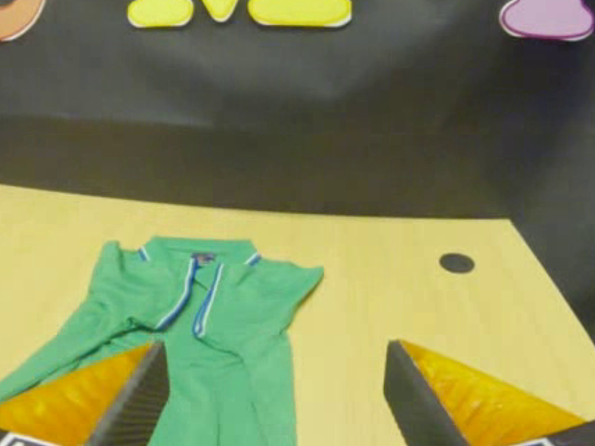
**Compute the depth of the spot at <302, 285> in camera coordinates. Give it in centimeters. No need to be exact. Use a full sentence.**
Measured from the camera, the spot at <302, 285> is 57 cm away.

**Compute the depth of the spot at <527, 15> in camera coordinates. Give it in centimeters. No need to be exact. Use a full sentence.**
Measured from the camera, the spot at <527, 15> is 49 cm away.

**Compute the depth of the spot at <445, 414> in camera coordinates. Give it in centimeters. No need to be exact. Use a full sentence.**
Measured from the camera, the spot at <445, 414> is 10 cm away.

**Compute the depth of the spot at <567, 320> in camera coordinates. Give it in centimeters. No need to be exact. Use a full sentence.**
Measured from the camera, the spot at <567, 320> is 49 cm away.

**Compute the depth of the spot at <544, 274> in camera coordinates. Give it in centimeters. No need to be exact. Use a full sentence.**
Measured from the camera, the spot at <544, 274> is 59 cm away.

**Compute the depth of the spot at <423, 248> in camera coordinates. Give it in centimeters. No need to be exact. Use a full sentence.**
Measured from the camera, the spot at <423, 248> is 67 cm away.

